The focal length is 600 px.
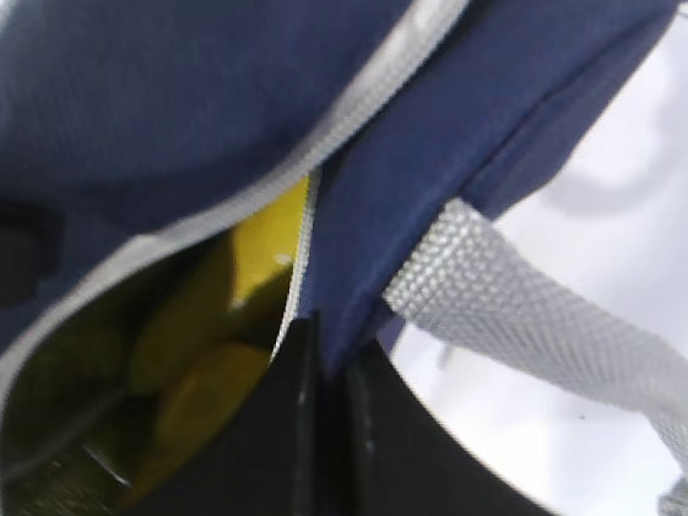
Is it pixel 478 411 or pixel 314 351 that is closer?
pixel 314 351

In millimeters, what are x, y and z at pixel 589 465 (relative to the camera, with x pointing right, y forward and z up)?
(135, 341, -114)

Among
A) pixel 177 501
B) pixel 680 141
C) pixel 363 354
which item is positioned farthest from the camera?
pixel 680 141

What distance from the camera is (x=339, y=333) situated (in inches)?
4.14

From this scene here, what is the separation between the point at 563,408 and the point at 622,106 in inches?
6.73

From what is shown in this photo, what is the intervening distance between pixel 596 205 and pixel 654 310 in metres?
0.064

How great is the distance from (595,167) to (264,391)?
299 millimetres

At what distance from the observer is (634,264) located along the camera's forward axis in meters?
0.335

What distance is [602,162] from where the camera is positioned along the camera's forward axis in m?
0.337

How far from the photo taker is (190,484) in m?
0.068

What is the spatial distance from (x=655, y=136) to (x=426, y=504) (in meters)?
0.325

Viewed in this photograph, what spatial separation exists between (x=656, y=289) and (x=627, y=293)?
15mm

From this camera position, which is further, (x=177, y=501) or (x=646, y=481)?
(x=646, y=481)

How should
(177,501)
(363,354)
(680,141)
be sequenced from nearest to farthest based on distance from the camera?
(177,501) → (363,354) → (680,141)

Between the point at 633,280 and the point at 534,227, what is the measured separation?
59mm

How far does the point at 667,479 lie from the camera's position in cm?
33.2

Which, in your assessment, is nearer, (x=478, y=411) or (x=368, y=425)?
(x=368, y=425)

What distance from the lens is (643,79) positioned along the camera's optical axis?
1.087ft

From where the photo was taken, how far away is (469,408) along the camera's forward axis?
35.4 centimetres

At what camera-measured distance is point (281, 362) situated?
0.098m

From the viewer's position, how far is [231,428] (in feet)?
0.265

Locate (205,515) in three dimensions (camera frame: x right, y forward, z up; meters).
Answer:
(-0.014, 0.061, -0.026)

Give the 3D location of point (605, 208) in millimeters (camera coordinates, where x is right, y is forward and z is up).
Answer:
(145, 337, 27)
